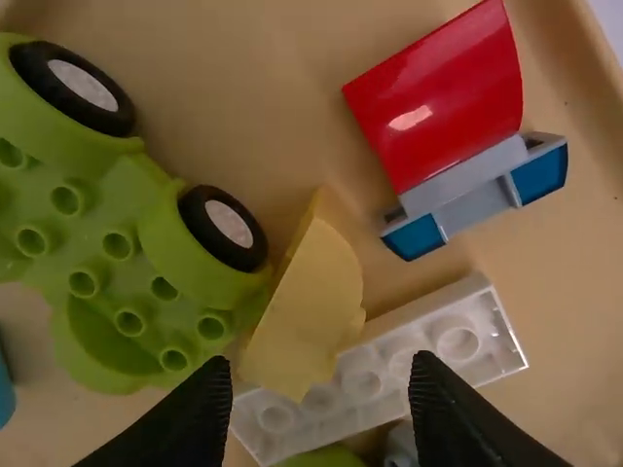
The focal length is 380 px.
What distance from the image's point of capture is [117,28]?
10.1cm

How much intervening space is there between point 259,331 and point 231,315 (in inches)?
0.49

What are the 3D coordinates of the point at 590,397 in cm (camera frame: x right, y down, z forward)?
(9.6, 5.7, 13.4)

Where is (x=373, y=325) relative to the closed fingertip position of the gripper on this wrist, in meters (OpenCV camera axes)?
(0.017, -0.006, 0.028)

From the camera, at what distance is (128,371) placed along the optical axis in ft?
0.34

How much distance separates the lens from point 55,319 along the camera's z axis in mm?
105

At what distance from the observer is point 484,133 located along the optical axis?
0.282 ft

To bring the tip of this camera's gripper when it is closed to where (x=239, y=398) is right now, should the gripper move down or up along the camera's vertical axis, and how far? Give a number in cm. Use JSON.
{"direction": "down", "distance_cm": 2.0}

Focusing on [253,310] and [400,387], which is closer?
[253,310]

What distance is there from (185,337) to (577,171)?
121mm

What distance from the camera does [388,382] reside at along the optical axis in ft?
0.40

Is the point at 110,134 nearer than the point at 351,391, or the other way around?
the point at 110,134

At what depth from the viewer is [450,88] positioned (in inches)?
3.01

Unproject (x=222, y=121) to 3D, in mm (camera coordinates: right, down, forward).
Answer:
(-28, -33, 108)

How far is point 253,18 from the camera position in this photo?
98mm

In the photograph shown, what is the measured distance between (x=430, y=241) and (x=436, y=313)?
0.084 ft

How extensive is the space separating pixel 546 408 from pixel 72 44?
0.19m

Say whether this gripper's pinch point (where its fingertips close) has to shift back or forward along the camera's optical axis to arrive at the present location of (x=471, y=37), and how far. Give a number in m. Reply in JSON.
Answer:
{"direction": "back", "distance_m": 0.023}

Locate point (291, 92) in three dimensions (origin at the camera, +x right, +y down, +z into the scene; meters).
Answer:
(-0.008, -0.040, 0.104)

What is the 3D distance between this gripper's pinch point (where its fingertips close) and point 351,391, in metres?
0.03

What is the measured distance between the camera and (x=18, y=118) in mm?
81

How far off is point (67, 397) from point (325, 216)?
0.14 metres

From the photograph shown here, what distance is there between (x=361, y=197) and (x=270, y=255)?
0.03 metres

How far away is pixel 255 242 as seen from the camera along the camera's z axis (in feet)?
0.34

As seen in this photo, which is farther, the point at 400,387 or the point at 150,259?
the point at 400,387
